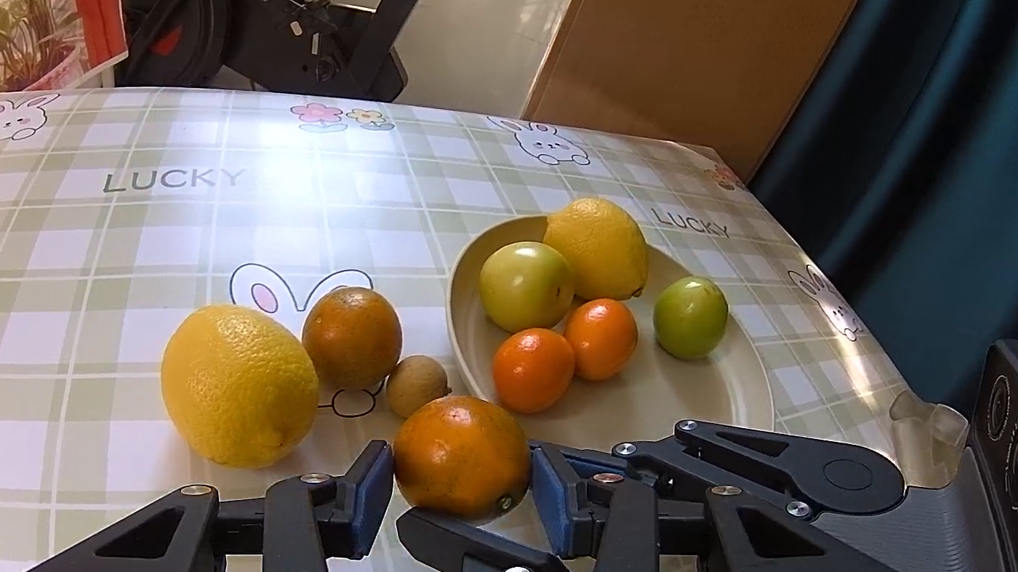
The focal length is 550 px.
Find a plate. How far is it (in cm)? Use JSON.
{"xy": [658, 391], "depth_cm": 28.1}
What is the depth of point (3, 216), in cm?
22.9
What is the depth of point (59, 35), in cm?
69.1
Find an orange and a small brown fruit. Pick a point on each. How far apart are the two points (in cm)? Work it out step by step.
Orange: pixel (460, 453), depth ≈ 13.7 cm
Small brown fruit: pixel (416, 381), depth ≈ 22.1 cm
Difference in the image plane ≈ 2.0 cm
Depth difference = 22.1 − 13.7 = 8.4 cm
Straight-line distance = √(difference in the image plane² + depth difference²) = √(2.0² + 8.4²) = 8.6 cm
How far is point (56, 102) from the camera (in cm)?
31.5
